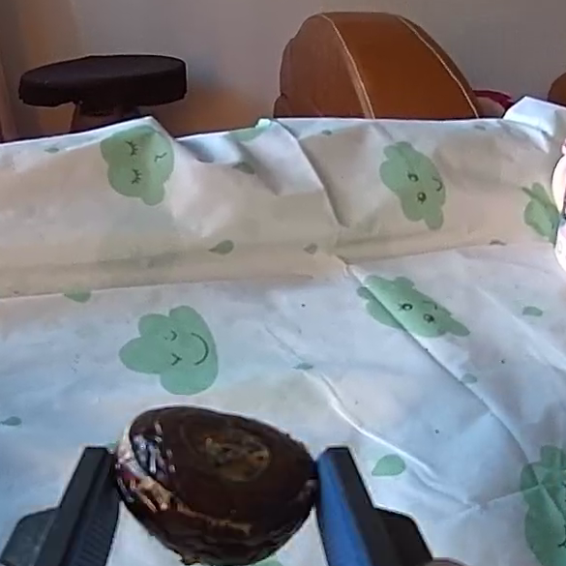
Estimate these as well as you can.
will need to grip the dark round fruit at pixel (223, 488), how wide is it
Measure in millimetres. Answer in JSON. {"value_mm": 37}
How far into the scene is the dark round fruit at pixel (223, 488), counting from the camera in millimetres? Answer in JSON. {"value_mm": 105}
